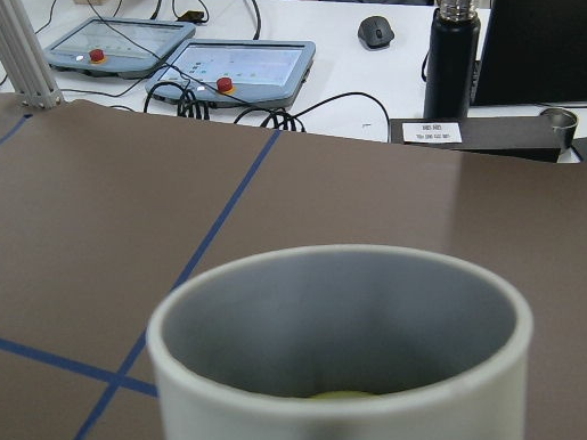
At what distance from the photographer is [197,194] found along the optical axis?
0.651 metres

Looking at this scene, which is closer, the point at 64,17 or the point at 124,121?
the point at 124,121

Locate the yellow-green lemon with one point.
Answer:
(337, 394)

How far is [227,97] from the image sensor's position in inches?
37.34

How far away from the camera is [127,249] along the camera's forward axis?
594mm

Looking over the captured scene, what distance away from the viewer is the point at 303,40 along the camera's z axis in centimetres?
116.3

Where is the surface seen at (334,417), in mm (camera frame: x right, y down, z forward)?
(7, 33, 88)

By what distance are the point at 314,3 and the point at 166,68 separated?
17.90 inches

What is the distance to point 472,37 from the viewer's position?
0.744m

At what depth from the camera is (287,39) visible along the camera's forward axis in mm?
1169

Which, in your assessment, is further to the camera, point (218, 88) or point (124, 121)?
point (218, 88)

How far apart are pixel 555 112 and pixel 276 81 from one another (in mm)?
480

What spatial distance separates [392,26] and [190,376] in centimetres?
119.2

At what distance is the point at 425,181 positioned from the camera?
62.8 cm

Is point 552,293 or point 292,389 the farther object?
point 552,293

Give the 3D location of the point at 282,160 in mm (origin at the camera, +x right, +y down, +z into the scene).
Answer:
(-15, -78, 685)

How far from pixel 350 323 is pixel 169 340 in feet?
0.171

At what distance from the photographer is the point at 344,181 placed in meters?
0.643
